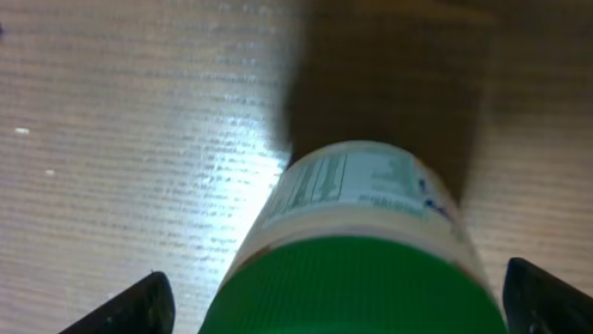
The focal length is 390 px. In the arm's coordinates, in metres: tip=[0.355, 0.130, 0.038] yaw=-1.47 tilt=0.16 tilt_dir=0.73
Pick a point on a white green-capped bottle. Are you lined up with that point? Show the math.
White green-capped bottle: at (356, 292)
Going straight down, the gripper lands at: (342, 214)
Offset right in the image ~ 0.007 m
Offset up in the image ~ 0.020 m (measured parallel to the ground, though from here the point appears below the landing spot)
Image right, in the arm's axes = (cos(yaw), sin(yaw)) = (cos(-1.47), sin(-1.47)) = (0.101, -0.995)
Image up, in the arm's axes = (-sin(yaw), cos(yaw)) = (0.995, 0.101)
Move = offset right * image right + offset up * image up = 0.007 * (0.101, -0.995) + 0.020 * (0.995, 0.101) = (0.021, -0.005) m
Target = tip + move = (0.355, 0.130) + (0.021, -0.005) = (0.376, 0.125) m
Distance to move = sqrt(0.021**2 + (-0.005)**2) = 0.022 m
Lined up (within 0.02 m)? 0.022 >= 0.02, so no
